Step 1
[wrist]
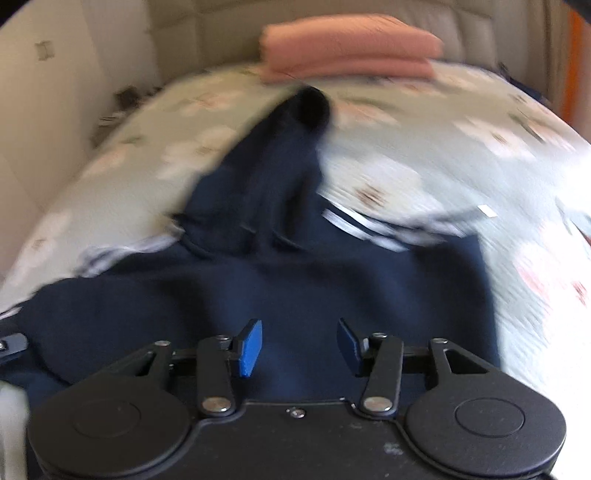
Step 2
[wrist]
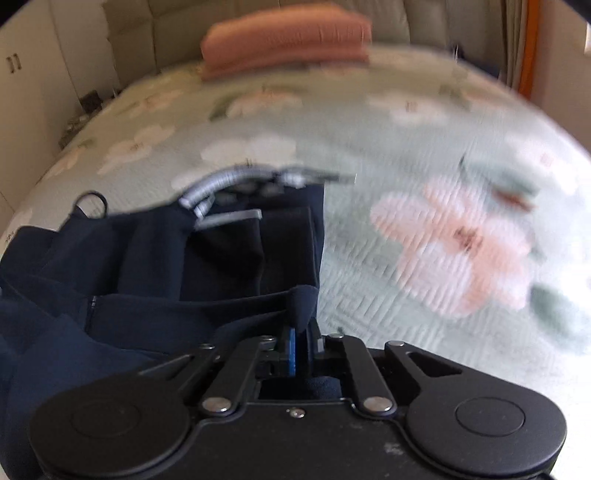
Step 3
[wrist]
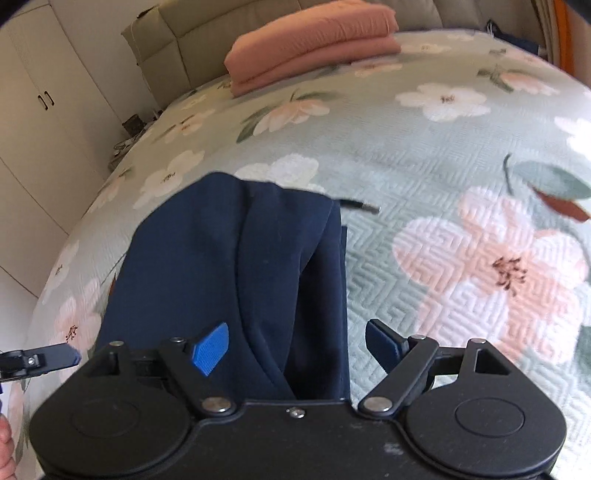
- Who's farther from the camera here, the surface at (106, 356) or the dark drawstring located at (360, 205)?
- The dark drawstring located at (360, 205).
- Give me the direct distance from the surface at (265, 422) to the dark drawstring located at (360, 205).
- Roughly 11.5 inches.
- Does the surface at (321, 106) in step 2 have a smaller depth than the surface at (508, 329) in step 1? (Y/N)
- N.
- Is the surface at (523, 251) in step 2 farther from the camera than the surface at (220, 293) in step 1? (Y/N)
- Y.
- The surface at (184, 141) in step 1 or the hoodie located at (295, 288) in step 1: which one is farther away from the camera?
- The surface at (184, 141) in step 1.
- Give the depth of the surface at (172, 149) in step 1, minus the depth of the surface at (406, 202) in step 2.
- 5.4 inches.
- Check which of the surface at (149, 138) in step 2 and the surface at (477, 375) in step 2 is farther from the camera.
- The surface at (149, 138) in step 2.
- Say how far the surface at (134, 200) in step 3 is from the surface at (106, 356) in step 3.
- Roughly 25.2 inches.
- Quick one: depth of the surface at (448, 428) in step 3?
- Roughly 1.7 inches.
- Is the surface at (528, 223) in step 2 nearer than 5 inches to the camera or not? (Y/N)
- N.
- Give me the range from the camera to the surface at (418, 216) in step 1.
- Roughly 11.0 inches.
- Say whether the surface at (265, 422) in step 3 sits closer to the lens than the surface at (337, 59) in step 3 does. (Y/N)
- Y.
